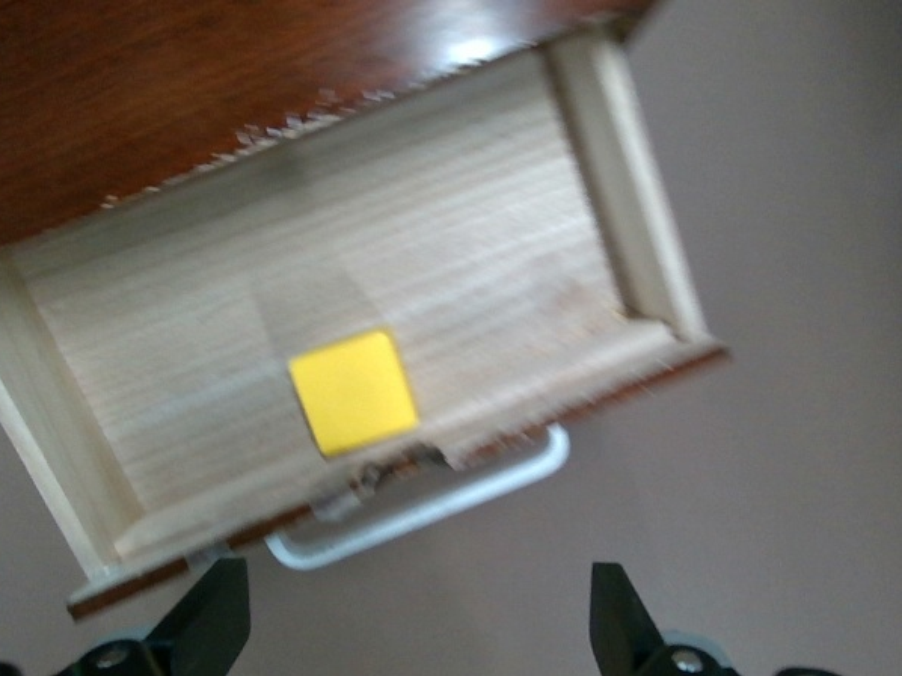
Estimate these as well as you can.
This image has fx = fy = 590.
> Is the gap between the fingertips and the yellow block smaller than 90 mm?
Options: No | Yes
No
> I'm aiming for the white handle: left or right from here?
Options: left | right
left
> Estimate the camera's range to the white handle.
Options: 145 mm | 299 mm | 71 mm | 616 mm
299 mm
